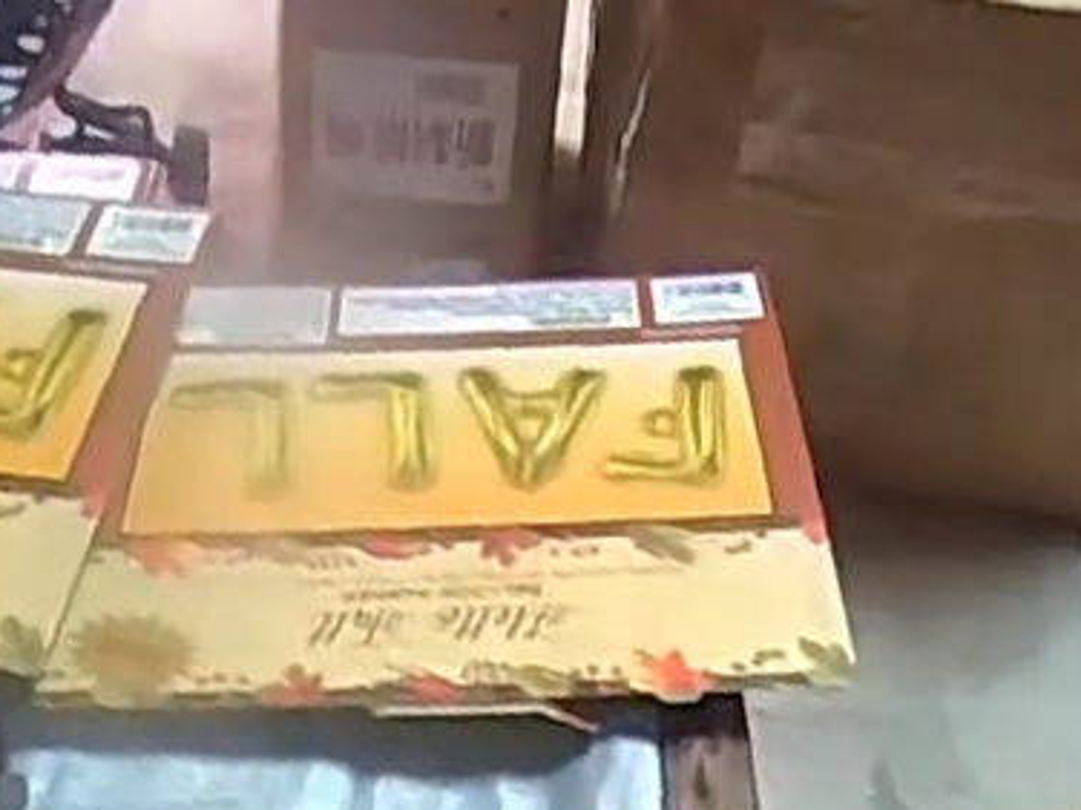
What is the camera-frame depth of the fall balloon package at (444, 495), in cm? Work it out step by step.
Opposite edges: (53, 644), (851, 628)
Actual size parallel to the image plane ≈ 21.6 cm
Size in pixels = √((851 − 53)² + (644 − 628)²) = 798 px
Focal length ≈ 1720 px
Distance = focal length × actual size ÷ size in pixels = 1720 × 21.6 ÷ 798 = 46.6 cm
